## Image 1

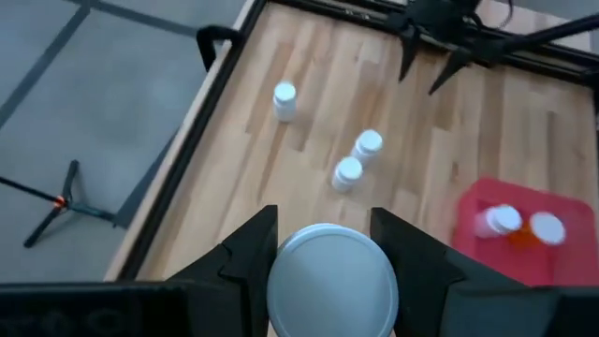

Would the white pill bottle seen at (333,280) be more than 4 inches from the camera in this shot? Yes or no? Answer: no
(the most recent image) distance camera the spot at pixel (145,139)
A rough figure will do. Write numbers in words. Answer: fifty-seven inches
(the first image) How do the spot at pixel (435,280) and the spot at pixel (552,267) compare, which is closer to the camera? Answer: the spot at pixel (435,280)
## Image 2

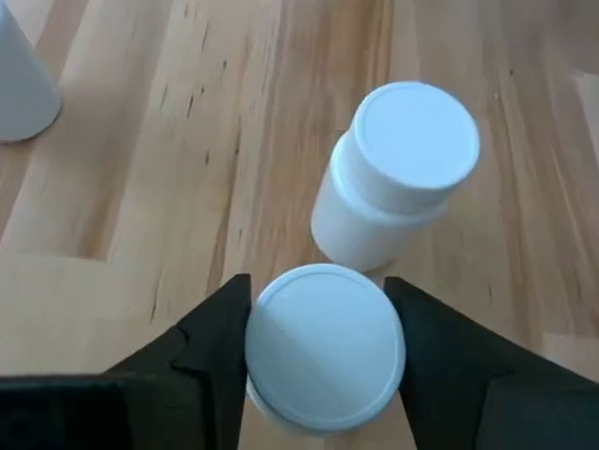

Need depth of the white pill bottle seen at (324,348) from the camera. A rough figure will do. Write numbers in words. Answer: three inches
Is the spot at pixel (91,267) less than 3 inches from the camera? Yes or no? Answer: no
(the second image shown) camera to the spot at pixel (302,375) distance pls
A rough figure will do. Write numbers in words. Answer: three inches
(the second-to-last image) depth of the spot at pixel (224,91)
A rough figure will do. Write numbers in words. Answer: twenty-three inches
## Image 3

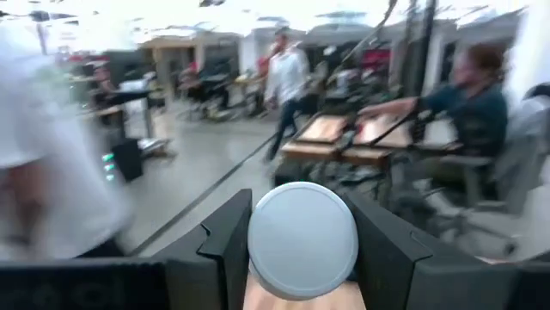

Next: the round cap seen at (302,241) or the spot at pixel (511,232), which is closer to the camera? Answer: the round cap seen at (302,241)
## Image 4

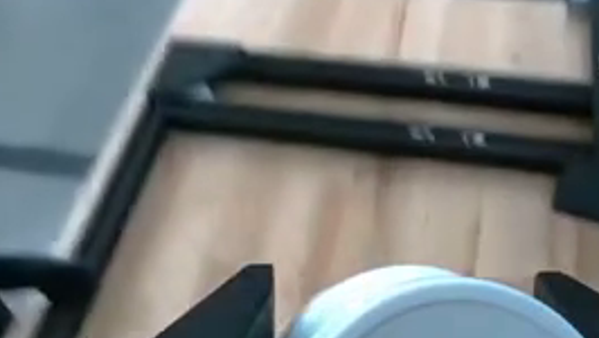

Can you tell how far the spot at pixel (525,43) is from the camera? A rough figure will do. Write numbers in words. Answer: twenty-two inches
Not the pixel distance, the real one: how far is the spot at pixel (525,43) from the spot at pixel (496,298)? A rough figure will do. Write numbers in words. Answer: twenty-one inches
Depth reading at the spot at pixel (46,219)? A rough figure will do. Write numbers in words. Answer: sixty-three inches
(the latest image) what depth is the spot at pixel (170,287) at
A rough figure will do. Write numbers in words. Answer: eighteen inches
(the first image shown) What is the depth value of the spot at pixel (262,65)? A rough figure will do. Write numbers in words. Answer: twenty-four inches
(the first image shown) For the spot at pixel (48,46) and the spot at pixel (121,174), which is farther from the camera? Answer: the spot at pixel (48,46)
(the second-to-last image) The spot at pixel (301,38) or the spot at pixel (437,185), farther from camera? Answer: the spot at pixel (301,38)
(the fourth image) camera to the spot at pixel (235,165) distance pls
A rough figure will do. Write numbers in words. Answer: twenty-one inches
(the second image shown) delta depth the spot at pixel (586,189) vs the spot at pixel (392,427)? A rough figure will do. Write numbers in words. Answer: two inches
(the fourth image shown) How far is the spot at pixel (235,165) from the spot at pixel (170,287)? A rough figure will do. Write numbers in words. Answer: four inches
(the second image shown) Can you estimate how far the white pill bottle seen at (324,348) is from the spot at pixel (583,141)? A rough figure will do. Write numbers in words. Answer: eight inches
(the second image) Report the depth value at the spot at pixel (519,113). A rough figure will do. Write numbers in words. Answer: eight inches
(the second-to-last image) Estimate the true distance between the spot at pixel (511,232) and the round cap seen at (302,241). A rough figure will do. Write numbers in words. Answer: one hundred fourteen inches
